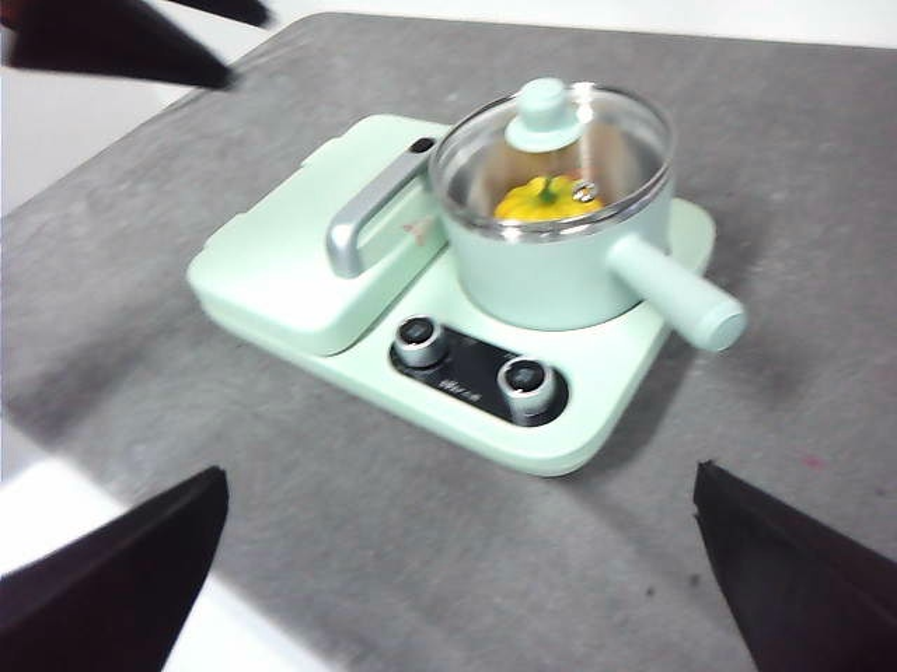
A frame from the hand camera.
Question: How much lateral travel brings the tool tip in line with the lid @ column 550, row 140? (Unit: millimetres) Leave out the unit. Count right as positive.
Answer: 54

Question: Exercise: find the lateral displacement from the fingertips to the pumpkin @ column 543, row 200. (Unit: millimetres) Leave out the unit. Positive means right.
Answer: 56

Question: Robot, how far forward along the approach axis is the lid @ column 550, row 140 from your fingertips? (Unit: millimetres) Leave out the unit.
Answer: 293

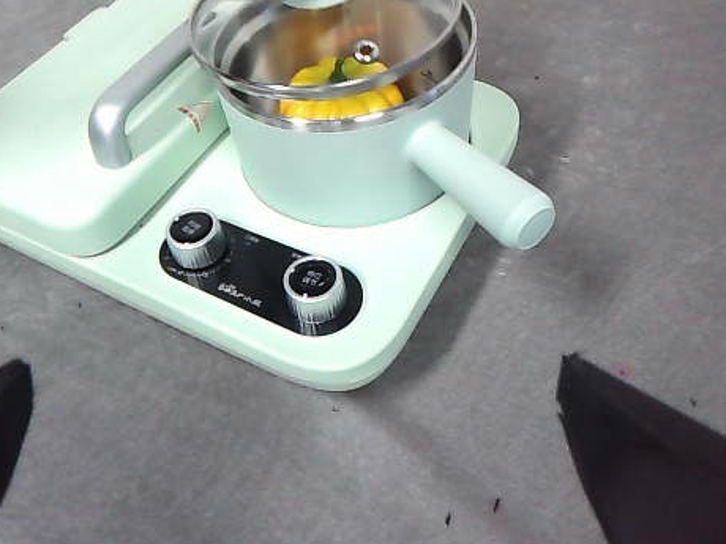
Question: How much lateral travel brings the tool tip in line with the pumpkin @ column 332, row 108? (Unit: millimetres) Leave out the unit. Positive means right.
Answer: 20

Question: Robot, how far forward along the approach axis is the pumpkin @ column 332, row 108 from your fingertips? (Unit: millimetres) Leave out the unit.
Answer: 267

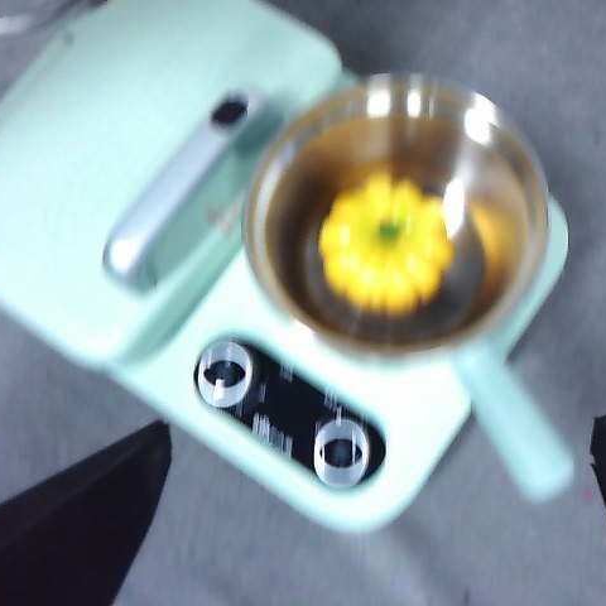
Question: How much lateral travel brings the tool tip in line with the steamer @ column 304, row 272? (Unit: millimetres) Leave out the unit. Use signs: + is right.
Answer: -42

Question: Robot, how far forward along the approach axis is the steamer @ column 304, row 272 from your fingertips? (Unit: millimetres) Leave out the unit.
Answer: 192

